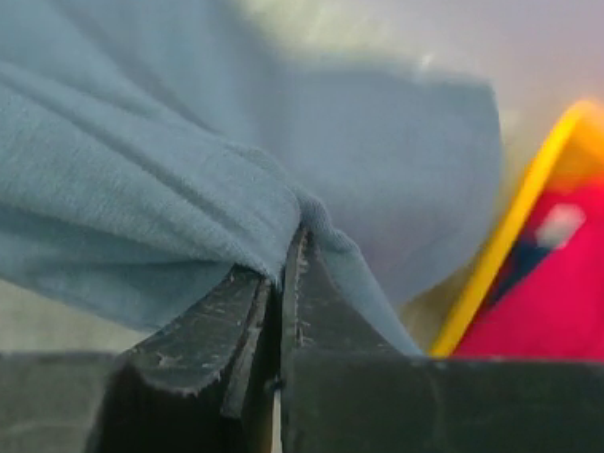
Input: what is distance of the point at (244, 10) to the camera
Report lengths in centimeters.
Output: about 54.7 cm
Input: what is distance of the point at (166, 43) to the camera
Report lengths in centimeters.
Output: about 50.9 cm
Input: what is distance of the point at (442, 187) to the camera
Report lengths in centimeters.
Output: about 47.6 cm
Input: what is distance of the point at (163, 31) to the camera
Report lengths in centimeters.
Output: about 51.3 cm
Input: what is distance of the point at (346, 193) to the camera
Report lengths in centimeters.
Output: about 45.0 cm
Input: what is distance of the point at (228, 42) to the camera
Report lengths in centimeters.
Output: about 52.8 cm
